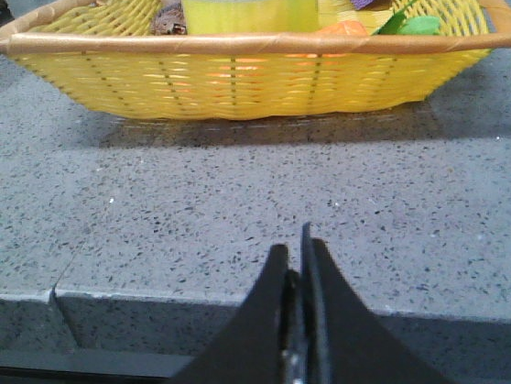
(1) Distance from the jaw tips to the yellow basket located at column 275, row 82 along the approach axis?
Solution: Roughly 16.4 centimeters
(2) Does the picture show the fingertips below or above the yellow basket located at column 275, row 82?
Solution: Below
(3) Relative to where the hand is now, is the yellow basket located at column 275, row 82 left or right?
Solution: Left
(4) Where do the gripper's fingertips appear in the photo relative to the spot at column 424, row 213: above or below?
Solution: Below
